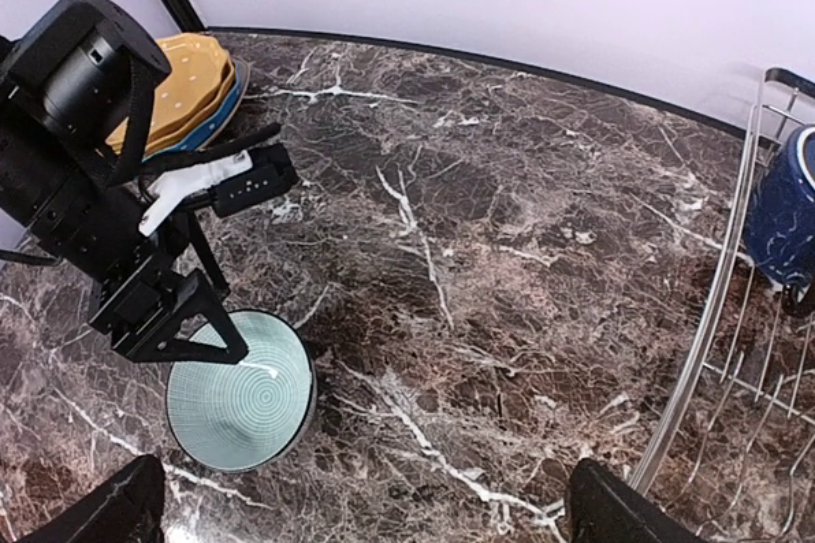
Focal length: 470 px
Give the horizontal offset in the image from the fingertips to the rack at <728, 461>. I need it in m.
right 0.243 m
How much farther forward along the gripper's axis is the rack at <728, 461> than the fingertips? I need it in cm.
8.4 cm
